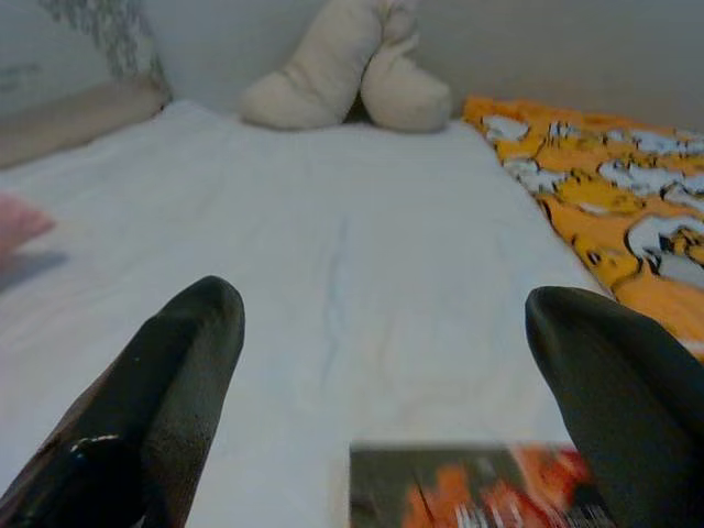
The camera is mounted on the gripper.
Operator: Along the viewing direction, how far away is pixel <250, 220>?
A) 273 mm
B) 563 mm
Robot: B)
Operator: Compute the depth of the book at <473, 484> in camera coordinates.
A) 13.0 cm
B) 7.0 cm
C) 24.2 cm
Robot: C)
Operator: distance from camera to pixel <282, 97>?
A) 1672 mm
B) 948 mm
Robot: B)
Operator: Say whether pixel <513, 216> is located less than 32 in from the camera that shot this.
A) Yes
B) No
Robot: A)
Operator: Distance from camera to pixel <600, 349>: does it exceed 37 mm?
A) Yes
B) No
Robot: A)
